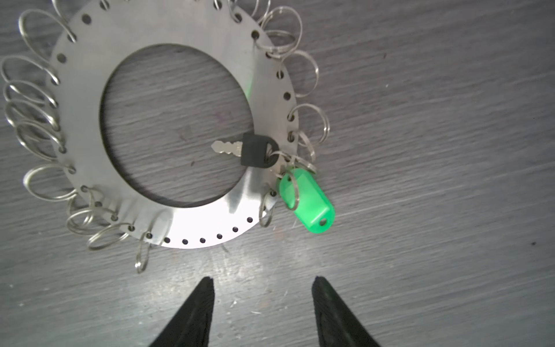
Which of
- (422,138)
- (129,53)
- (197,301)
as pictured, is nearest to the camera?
(197,301)

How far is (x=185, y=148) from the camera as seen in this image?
0.390 ft

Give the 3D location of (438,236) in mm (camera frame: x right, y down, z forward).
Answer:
(127, 42, 142)

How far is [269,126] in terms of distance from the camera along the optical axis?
0.118 m

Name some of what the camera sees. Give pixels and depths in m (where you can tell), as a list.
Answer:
- stiff keyring (186, 223)
- key (255, 150): 0.113 m

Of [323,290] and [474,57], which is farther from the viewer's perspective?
[474,57]

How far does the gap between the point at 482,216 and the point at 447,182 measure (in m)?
0.040

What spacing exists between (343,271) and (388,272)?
0.035 meters

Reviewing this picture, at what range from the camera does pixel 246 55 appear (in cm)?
11.0

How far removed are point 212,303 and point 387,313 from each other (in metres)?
0.142

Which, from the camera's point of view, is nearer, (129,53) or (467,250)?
(129,53)

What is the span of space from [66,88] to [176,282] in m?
0.129

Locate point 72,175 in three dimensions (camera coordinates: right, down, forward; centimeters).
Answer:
(-11.5, 0.0, 11.6)

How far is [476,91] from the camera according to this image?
0.123m

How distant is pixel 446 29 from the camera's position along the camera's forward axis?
115 mm

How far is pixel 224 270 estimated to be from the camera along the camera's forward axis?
0.448ft

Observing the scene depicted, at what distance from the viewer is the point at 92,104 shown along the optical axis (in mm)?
110

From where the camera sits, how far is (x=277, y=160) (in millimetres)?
117
